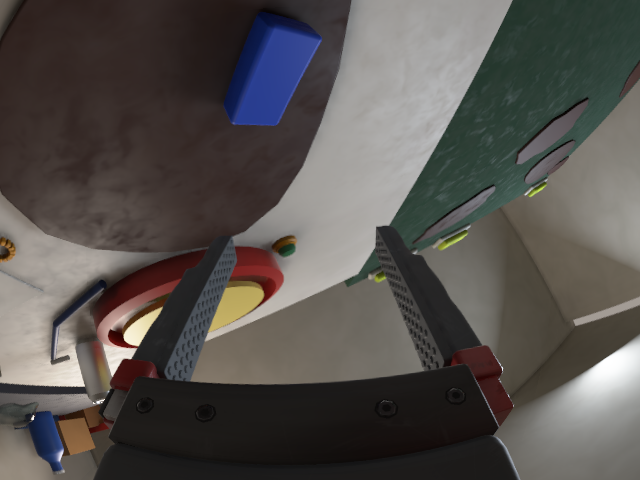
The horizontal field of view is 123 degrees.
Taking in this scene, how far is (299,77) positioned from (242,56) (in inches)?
1.85

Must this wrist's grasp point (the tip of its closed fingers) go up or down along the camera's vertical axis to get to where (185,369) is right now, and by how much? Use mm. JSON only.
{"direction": "down", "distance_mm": 41}

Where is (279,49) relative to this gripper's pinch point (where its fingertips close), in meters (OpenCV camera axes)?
(-0.019, -0.133, 0.006)

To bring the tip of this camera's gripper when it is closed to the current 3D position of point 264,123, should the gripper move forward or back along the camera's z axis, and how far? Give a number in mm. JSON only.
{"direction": "forward", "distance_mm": 65}

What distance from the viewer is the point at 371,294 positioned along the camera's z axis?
2.526m

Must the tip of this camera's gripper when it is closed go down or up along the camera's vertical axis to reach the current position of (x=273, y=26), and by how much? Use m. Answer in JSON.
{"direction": "up", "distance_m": 0.140}

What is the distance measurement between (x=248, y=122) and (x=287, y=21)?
3.43 inches

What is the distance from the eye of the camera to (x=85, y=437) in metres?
1.354

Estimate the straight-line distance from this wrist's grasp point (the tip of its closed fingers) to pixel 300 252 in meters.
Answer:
0.517

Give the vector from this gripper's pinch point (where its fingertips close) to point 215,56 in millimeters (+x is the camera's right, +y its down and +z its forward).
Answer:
(-69, -139, 15)

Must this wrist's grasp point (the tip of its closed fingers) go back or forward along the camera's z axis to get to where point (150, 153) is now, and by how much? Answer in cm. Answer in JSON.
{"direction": "forward", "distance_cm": 6.3}

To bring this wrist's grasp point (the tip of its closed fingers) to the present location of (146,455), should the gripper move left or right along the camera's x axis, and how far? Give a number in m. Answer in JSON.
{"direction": "left", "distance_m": 0.024}

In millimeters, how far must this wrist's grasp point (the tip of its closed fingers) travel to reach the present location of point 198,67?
156

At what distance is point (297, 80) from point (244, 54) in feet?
0.151

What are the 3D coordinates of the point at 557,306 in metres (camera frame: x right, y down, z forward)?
(2.710, 0.759, 2.586)

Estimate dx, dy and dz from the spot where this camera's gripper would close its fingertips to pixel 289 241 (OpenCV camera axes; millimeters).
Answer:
(-49, 1, 399)

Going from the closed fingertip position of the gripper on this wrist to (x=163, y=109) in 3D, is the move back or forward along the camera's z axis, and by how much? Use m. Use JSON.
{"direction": "forward", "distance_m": 0.032}

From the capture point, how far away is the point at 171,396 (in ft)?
0.178

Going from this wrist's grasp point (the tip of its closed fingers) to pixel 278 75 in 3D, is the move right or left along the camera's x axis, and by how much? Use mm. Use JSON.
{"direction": "left", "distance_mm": 22}

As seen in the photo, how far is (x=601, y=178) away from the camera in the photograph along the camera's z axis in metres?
1.703
